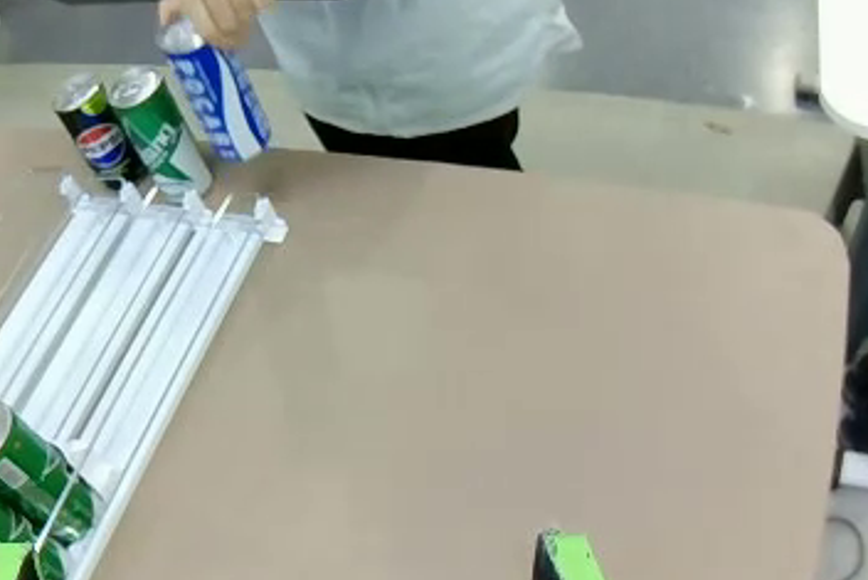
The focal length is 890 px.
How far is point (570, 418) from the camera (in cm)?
59.2
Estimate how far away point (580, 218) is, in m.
0.691
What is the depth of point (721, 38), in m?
2.068
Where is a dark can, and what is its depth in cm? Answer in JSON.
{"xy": [87, 114], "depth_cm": 78.4}
